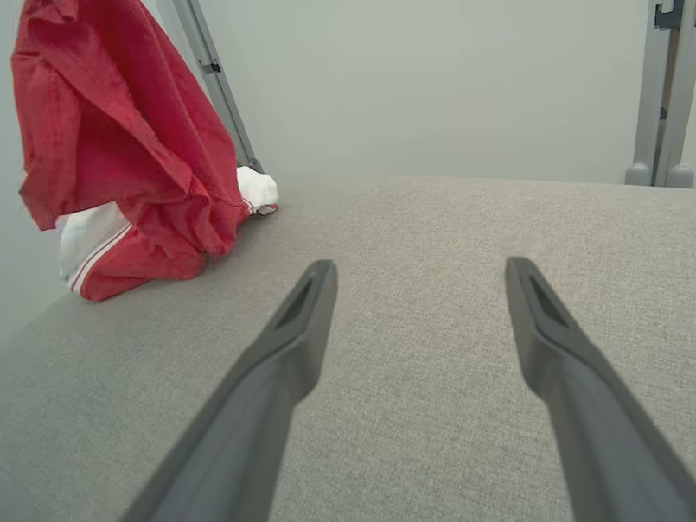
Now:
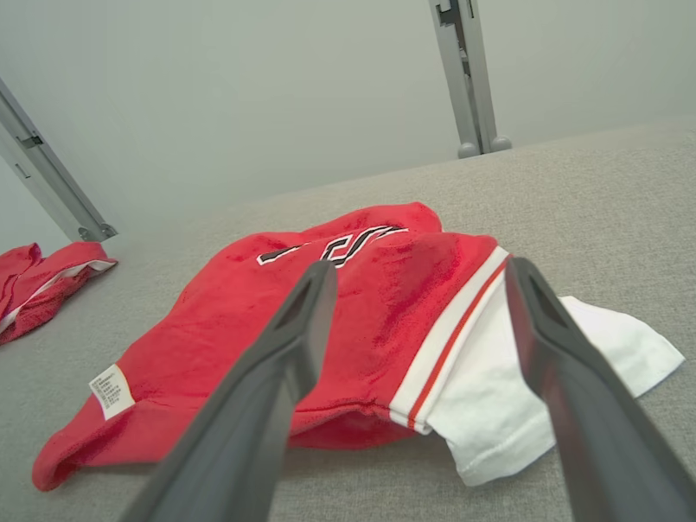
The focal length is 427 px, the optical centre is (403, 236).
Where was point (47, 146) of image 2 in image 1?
[222, 74]
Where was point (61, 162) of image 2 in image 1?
[230, 93]
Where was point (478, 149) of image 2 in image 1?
[651, 172]
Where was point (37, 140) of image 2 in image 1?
[216, 67]
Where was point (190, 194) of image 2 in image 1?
[335, 149]
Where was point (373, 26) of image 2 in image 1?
[574, 15]
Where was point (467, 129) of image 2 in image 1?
[646, 148]
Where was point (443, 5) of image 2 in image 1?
[665, 6]
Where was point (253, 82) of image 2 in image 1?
[428, 52]
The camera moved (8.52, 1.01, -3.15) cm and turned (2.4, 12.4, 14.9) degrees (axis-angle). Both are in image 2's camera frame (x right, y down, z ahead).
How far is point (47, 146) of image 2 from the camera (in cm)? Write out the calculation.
Match in image 1: (222, 74)
Lens distortion: too large to triangulate
Estimated depth ~ 101.5 cm
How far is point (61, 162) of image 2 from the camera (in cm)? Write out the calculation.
Match in image 1: (230, 93)
Lens distortion: too large to triangulate
Estimated depth ~ 104.1 cm
